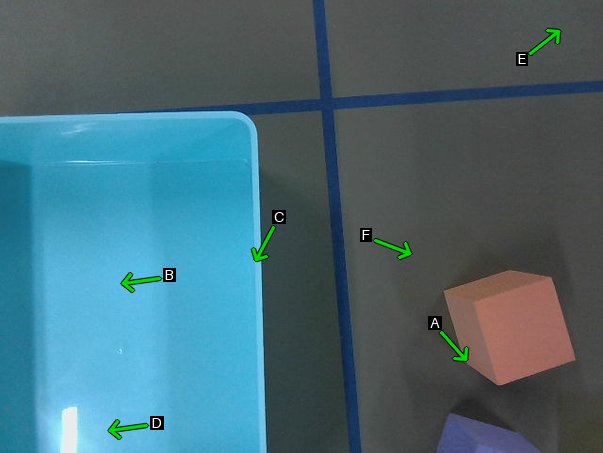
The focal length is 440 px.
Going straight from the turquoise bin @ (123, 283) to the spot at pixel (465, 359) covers 29.4 cm.
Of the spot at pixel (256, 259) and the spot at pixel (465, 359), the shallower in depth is the spot at pixel (256, 259).
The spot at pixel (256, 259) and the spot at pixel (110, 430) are 21.9 cm apart.
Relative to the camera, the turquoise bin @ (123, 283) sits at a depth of 36.5 cm.
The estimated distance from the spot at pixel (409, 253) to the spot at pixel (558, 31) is 23.5 cm.
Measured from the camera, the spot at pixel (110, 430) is 36.2 cm away.
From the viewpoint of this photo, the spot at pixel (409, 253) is 37.6 cm away.
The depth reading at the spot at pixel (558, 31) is 38.2 cm.
